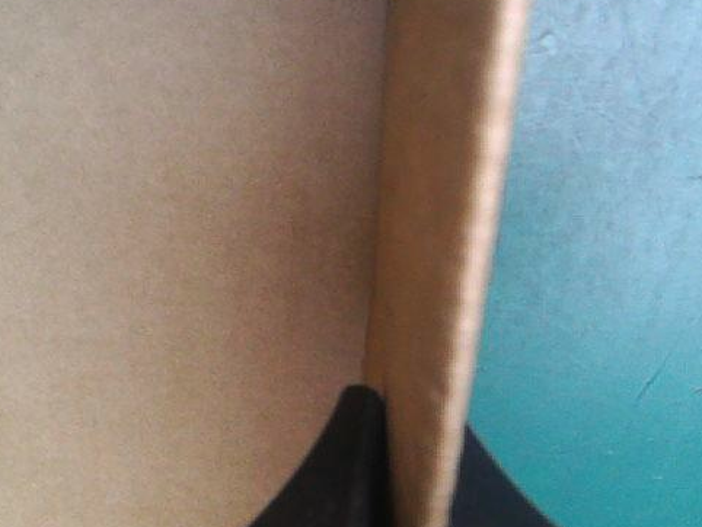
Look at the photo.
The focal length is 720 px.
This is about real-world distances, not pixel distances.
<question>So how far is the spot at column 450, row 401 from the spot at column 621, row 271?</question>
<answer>approx. 4.0 inches</answer>
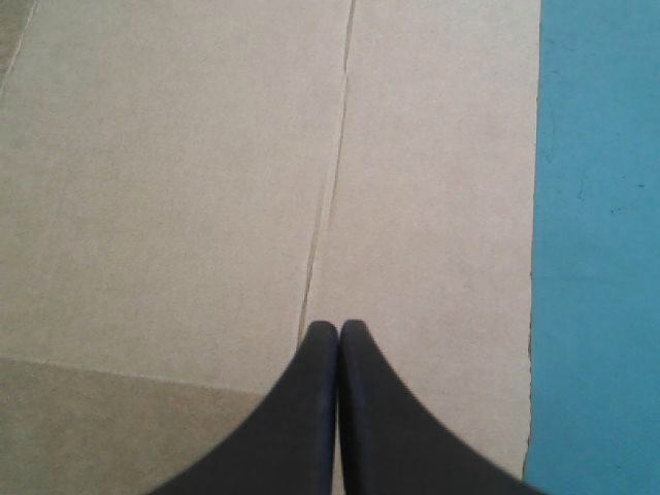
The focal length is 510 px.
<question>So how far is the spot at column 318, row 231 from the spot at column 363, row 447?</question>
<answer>approx. 7.0 inches</answer>
